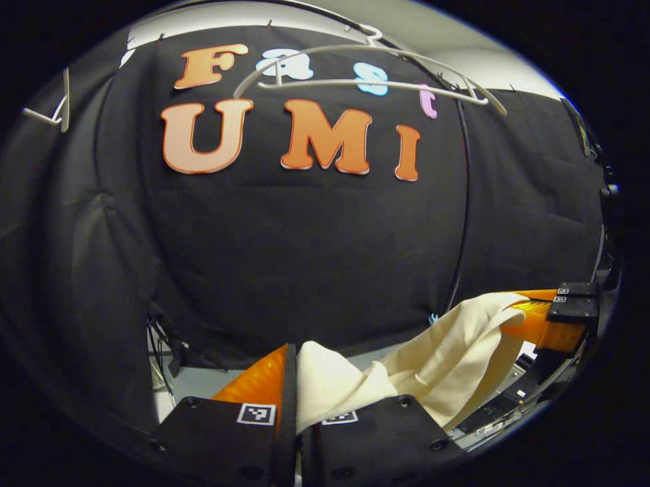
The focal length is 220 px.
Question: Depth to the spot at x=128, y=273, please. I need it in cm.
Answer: 50.8 centimeters

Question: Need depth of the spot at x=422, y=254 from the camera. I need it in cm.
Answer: 91.9 centimeters

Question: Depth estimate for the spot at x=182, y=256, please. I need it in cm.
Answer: 66.5 centimeters

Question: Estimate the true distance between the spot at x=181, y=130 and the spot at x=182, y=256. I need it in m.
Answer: 0.519 meters

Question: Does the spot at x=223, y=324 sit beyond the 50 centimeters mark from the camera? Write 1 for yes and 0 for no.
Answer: 1

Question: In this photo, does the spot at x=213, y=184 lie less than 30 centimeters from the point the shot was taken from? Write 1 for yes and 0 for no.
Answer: 0

